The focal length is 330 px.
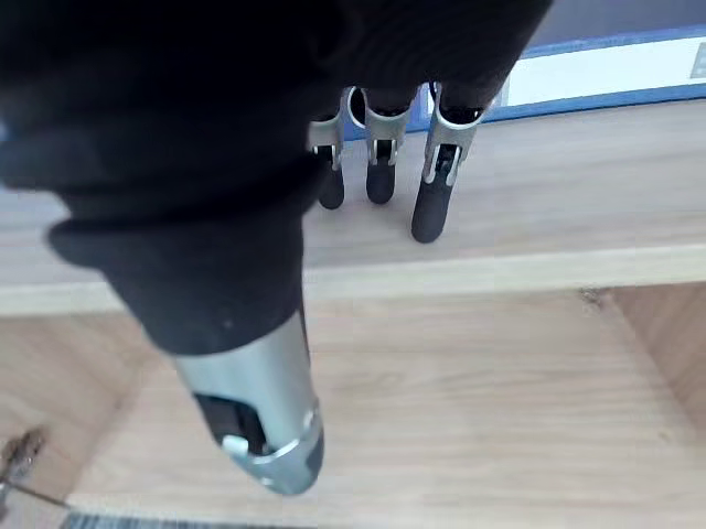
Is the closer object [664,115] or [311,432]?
[311,432]

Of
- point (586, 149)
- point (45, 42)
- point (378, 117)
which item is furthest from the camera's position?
point (586, 149)

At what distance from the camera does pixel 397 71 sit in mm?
55

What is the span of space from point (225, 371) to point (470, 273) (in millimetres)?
96

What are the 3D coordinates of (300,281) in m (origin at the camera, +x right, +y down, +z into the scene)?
(-0.008, 0.001, 0.062)

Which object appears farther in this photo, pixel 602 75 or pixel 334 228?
pixel 602 75

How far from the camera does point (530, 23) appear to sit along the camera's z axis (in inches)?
2.18

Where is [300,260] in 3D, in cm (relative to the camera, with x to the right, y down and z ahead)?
(-0.8, -0.3, 6.2)

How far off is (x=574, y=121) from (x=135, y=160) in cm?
22.7

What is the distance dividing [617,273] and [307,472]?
0.406ft

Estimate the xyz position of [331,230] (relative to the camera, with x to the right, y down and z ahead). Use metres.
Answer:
(-0.005, -0.020, 0.148)

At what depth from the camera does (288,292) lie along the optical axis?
5.7 centimetres

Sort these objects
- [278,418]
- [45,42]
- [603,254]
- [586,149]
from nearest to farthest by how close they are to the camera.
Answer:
[45,42]
[278,418]
[603,254]
[586,149]

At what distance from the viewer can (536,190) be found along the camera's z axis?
0.148 metres

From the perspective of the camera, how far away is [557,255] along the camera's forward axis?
117mm

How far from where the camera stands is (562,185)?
148 mm

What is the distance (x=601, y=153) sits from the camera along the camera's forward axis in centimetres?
16.2

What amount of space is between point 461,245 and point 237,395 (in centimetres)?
9.8

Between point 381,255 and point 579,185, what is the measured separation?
0.314 ft

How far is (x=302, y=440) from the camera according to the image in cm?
7.1

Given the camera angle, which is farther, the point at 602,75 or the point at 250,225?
the point at 602,75

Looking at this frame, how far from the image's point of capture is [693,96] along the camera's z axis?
7.19 inches

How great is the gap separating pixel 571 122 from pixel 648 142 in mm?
39
